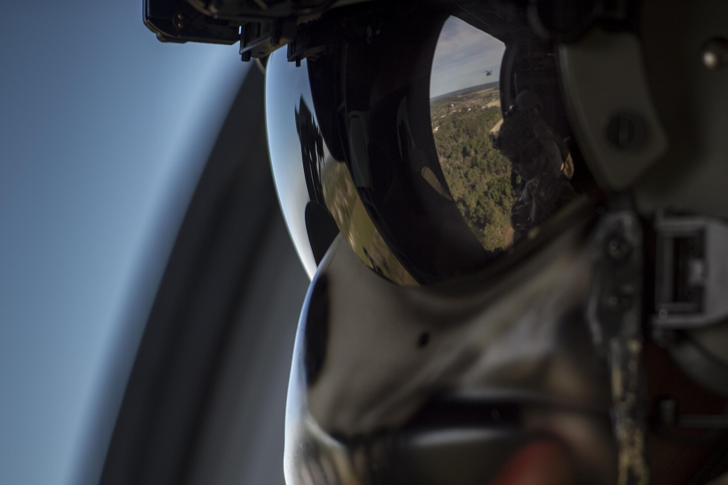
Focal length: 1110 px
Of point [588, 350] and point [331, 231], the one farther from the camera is point [331, 231].
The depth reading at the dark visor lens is fifty-three centimetres.
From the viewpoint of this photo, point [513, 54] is fifty-one centimetres away.
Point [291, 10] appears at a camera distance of fifty-three centimetres.
